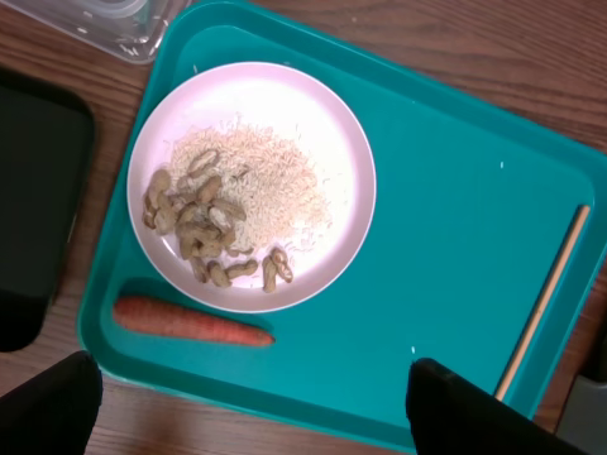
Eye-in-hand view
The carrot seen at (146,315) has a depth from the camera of 31 centimeters.
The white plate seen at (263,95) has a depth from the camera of 31 centimeters.
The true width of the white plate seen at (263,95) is 19 centimeters.
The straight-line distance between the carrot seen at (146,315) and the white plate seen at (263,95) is 19 centimeters.
